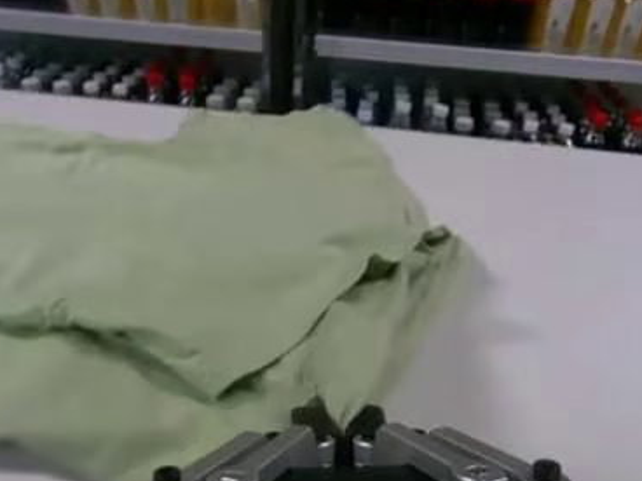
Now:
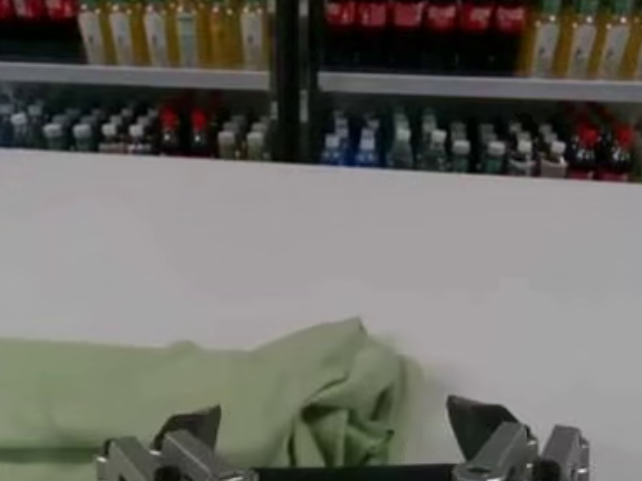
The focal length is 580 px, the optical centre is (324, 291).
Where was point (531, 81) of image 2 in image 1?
[541, 55]
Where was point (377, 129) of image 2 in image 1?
[376, 101]
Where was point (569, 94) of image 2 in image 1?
[581, 73]
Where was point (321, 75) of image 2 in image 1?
[318, 38]
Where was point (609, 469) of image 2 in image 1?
out of view
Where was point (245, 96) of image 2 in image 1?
[237, 59]
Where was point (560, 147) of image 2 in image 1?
[568, 129]
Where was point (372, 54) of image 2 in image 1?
[374, 19]
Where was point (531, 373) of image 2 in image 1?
[534, 361]
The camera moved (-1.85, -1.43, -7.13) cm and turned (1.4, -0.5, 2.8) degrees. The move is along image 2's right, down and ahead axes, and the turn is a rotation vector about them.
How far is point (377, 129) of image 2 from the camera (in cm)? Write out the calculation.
Match in image 1: (376, 101)
Lens distortion: small
With the camera's turn undone = (376, 101) rotated by (-1.4, 0.5, -2.8) degrees = (372, 114)
Shift in y = 114 − 129 = -15 px
Pixels from centre = 114 − 291 = -177 px
Depth = (focal length × move down − pixels from centre × move ahead) / shift = (580 × (-1.43) − (-177) × (-7.13)) / (-15) = (-829.4 − 1262.01) / (-15) = -2091.41 / (-15) = 139.4 cm
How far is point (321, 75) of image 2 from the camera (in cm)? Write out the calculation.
Match in image 1: (318, 38)
Lens distortion: small
With the camera's turn undone = (318, 38) rotated by (-1.4, 0.5, -2.8) degrees = (311, 55)
Shift in y = 55 − 75 = -20 px
Pixels from centre = 55 − 291 = -236 px
Depth = (focal length × move down − pixels from centre × move ahead) / shift = (580 × (-1.43) − (-236) × (-7.13)) / (-20) = (-829.4 − 1682.68) / (-20) = -2512.08 / (-20) = 125.6 cm
